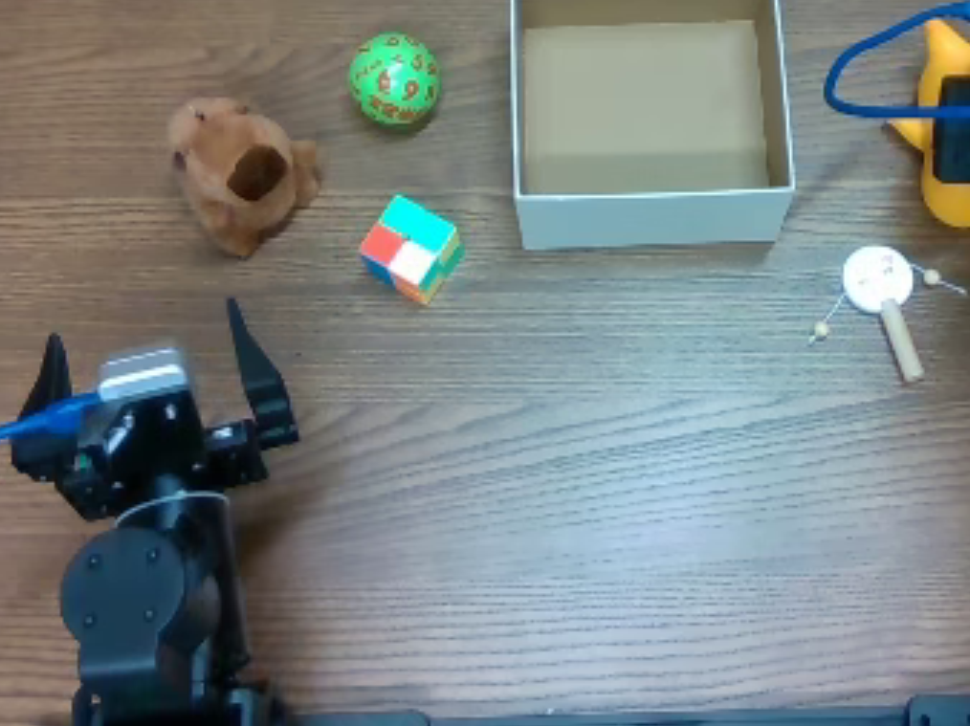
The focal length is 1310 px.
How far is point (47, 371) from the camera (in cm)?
72.4
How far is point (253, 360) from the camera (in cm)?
72.9
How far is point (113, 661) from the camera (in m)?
0.576
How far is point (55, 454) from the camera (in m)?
0.684
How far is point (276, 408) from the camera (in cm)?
73.1
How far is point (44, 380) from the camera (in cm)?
71.9
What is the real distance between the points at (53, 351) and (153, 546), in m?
0.187
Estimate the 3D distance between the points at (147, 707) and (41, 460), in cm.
14.8
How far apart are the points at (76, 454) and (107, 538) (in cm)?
9.8
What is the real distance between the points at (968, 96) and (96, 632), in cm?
58.2
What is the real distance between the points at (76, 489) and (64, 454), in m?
0.020
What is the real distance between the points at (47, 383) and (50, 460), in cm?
4.4
